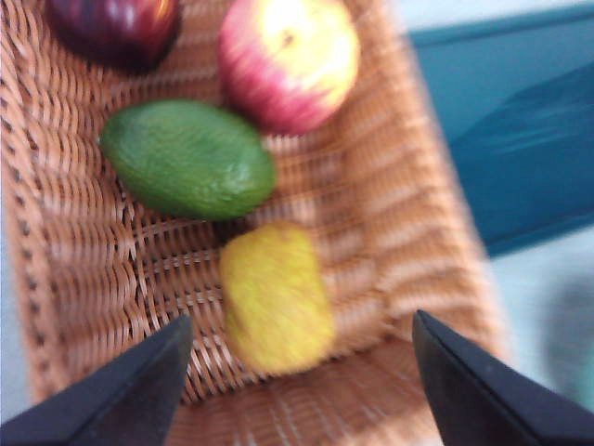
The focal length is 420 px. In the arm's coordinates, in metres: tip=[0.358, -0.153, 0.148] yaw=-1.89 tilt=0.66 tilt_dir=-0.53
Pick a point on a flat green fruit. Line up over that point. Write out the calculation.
Flat green fruit: at (187, 158)
Going straight down, the gripper lands at: (284, 332)
Error right in the image ~ -0.045 m
Error up in the image ~ 0.076 m
Image right, in the arm's axes = (cos(yaw), sin(yaw)) = (cos(-1.89), sin(-1.89)) = (-0.314, -0.949)
Image up, in the arm's axes = (-sin(yaw), cos(yaw)) = (0.949, -0.314)
Move = error right * image right + error up * image up = -0.045 * (-0.314, -0.949) + 0.076 * (0.949, -0.314) = (0.086, 0.019) m
New position = tip + move = (0.358, -0.153) + (0.086, 0.019) = (0.444, -0.134) m
Distance to move = sqrt(0.086**2 + 0.019**2) = 0.088 m
Lined up already (within 0.02 m)? 0.088 >= 0.02, so no
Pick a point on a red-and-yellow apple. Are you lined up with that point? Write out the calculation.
Red-and-yellow apple: at (289, 57)
Going straight down, the gripper lands at: (284, 332)
Error right in the image ~ -0.001 m
Error up in the image ~ 0.120 m
Image right, in the arm's axes = (cos(yaw), sin(yaw)) = (cos(-1.89), sin(-1.89)) = (-0.314, -0.949)
Image up, in the arm's axes = (-sin(yaw), cos(yaw)) = (0.949, -0.314)
Move = error right * image right + error up * image up = -0.001 * (-0.314, -0.949) + 0.120 * (0.949, -0.314) = (0.114, -0.037) m
New position = tip + move = (0.358, -0.153) + (0.114, -0.037) = (0.472, -0.190) m
Distance to move = sqrt(0.114**2 + (-0.037)**2) = 0.120 m
Lined up (within 0.02 m)? 0.120 >= 0.02, so no
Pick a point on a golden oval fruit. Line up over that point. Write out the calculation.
Golden oval fruit: at (276, 297)
Going straight down, the gripper lands at: (284, 332)
Error right in the image ~ -0.004 m
Error up in the image ~ 0.015 m
Image right, in the arm's axes = (cos(yaw), sin(yaw)) = (cos(-1.89), sin(-1.89)) = (-0.314, -0.949)
Image up, in the arm's axes = (-sin(yaw), cos(yaw)) = (0.949, -0.314)
Move = error right * image right + error up * image up = -0.004 * (-0.314, -0.949) + 0.015 * (0.949, -0.314) = (0.015, -0.001) m
New position = tip + move = (0.358, -0.153) + (0.015, -0.001) = (0.373, -0.154) m
Distance to move = sqrt(0.015**2 + (-0.001)**2) = 0.015 m
Lined up already (within 0.02 m)? 0.015 < 0.02, so yes
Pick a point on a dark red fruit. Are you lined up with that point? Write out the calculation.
Dark red fruit: at (117, 28)
Going straight down, the gripper lands at: (284, 332)
Error right in the image ~ -0.081 m
Error up in the image ~ 0.139 m
Image right, in the arm's axes = (cos(yaw), sin(yaw)) = (cos(-1.89), sin(-1.89)) = (-0.314, -0.949)
Image up, in the arm's axes = (-sin(yaw), cos(yaw)) = (0.949, -0.314)
Move = error right * image right + error up * image up = -0.081 * (-0.314, -0.949) + 0.139 * (0.949, -0.314) = (0.157, 0.033) m
New position = tip + move = (0.358, -0.153) + (0.157, 0.033) = (0.515, -0.120) m
Distance to move = sqrt(0.157**2 + 0.033**2) = 0.160 m
Lined up (within 0.02 m)? 0.160 >= 0.02, so no
